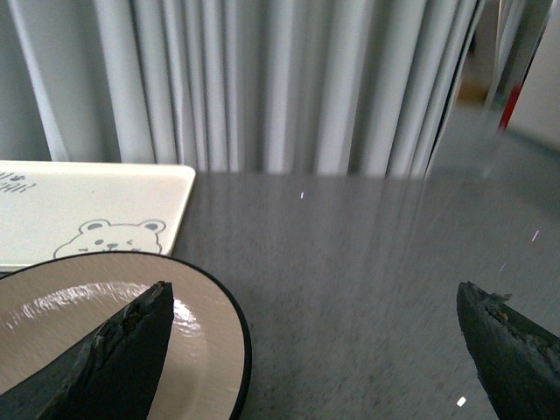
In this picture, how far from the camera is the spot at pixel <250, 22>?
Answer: 19.8 inches.
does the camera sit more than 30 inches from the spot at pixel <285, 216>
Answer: No.
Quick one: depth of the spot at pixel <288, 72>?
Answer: 21.2 inches.
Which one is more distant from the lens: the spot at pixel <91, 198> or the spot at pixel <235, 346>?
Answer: The spot at pixel <91, 198>.
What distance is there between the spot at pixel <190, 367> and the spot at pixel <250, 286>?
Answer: 4.4 inches.
